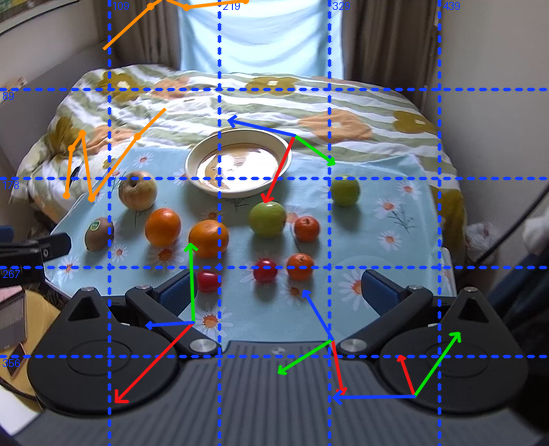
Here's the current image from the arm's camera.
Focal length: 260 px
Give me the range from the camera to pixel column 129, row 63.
1.383 metres
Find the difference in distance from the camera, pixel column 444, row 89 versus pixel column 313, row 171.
0.531 metres
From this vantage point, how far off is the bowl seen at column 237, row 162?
0.495 metres
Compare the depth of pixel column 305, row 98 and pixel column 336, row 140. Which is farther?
pixel column 305, row 98
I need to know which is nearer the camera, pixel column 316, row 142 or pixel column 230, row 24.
pixel column 316, row 142
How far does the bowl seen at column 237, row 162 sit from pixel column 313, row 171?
0.149 metres
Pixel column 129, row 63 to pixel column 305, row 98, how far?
1.343 metres
